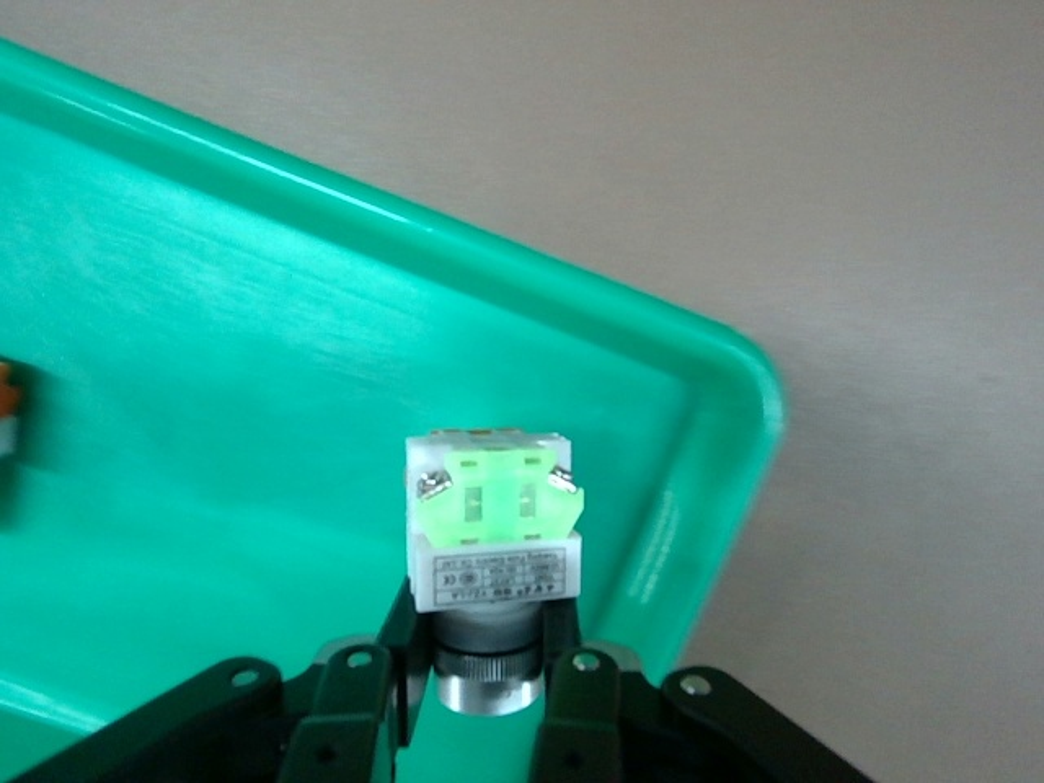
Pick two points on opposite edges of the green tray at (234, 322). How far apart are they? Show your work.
Real size ≈ 25.7 cm
Edges: (25, 411), (782, 411)
Size in the image = 782 - 25 = 757 px
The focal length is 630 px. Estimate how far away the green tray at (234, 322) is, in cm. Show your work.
Depth = focal length · real size / size in the image = 630 · 25.7 / 757 = 21.4 cm
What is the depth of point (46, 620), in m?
0.235
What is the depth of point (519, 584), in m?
0.134
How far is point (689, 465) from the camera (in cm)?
21.9
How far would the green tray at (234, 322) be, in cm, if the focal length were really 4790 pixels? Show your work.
Depth = focal length · real size / size in the image = 4790 · 25.7 / 757 = 162.6 cm
